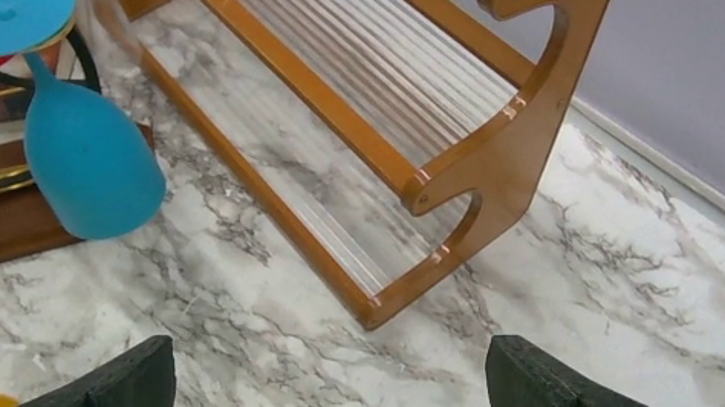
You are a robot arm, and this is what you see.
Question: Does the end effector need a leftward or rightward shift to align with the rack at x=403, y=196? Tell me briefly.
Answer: The rack at x=403, y=196 is positioned to the gripper's right.

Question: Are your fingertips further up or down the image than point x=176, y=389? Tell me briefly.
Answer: In the image, the fingertips appear further up.

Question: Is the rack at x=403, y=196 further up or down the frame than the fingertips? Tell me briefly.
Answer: In the frame, the rack at x=403, y=196 appears further up.

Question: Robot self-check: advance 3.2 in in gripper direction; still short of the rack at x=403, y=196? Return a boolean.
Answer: true

